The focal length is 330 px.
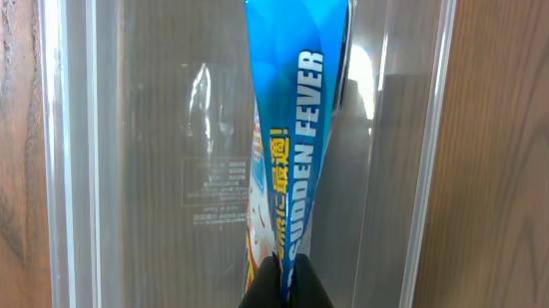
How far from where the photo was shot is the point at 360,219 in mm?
248

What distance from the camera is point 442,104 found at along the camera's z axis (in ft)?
0.859

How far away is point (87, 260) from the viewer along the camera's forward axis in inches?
7.19

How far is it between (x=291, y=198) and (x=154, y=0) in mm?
151

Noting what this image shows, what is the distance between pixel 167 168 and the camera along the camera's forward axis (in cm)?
19.1

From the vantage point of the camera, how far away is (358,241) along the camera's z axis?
25.1 centimetres

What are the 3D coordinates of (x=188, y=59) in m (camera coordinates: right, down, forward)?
(-0.049, -0.054, 0.186)

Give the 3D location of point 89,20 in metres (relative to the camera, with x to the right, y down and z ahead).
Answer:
(-0.093, -0.067, 0.167)

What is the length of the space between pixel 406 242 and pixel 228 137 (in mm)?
179

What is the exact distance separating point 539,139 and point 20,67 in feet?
1.377

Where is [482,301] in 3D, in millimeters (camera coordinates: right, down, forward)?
(216, 154, 322)

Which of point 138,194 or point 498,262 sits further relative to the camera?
point 498,262

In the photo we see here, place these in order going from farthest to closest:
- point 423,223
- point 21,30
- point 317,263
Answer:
point 423,223 → point 317,263 → point 21,30

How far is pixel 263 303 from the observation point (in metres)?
0.065

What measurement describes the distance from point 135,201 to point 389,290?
0.714ft

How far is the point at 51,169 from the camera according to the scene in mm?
170

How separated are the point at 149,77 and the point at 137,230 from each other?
0.289 feet

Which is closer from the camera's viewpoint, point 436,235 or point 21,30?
point 21,30

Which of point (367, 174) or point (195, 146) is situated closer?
point (195, 146)

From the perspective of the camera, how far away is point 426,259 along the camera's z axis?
0.283 metres

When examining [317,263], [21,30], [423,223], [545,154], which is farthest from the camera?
[545,154]

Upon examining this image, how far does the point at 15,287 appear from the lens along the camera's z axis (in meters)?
0.172

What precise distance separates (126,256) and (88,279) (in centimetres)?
2.3
